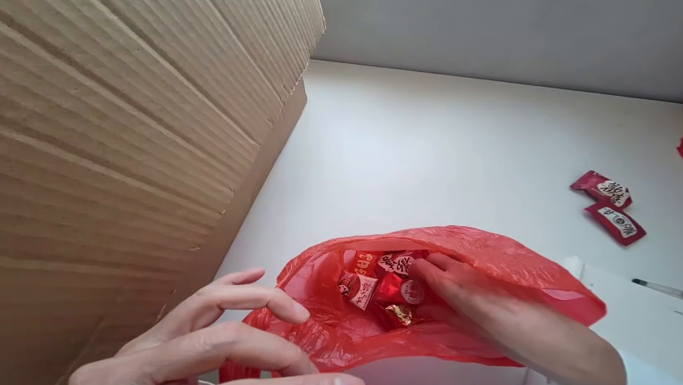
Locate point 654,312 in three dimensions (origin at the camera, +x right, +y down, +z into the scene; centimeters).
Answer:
(34.6, 17.6, 26.5)

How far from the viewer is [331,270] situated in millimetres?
235

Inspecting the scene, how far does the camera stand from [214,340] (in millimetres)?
85

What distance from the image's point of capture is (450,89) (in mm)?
452

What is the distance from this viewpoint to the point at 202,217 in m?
0.17

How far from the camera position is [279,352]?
0.299ft

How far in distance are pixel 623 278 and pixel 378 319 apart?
0.30 m

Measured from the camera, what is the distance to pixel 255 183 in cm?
33.4

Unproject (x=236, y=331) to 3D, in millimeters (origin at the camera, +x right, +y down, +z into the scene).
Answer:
(-39, 68, 89)

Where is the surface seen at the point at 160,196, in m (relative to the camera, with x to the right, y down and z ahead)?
(-0.097, 0.004, 0.141)

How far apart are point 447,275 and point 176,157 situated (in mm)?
217

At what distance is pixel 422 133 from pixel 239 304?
1.385ft

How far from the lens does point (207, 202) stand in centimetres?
16.8

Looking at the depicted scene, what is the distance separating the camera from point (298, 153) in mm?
434

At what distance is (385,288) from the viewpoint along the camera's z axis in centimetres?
26.1
